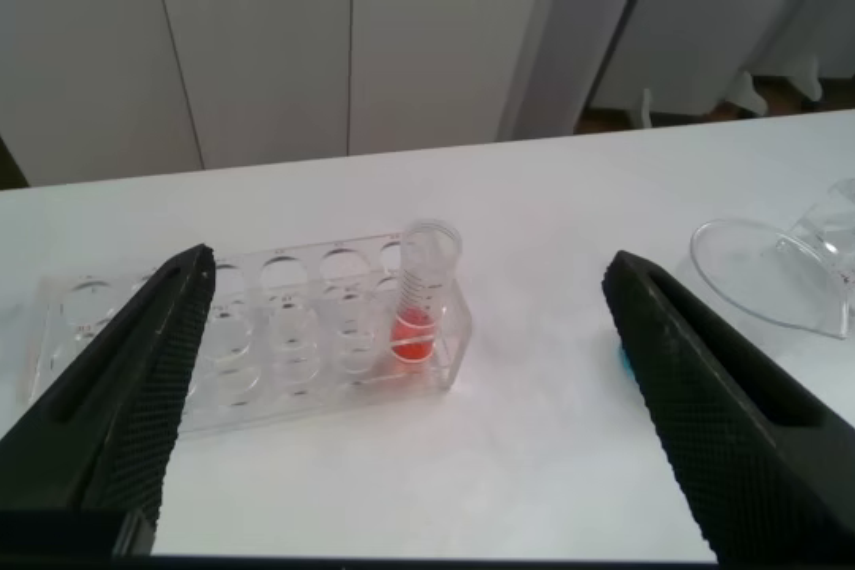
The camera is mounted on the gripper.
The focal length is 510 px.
How about the emptied test tube, does it exceed 2in across?
[A] No [B] Yes
A
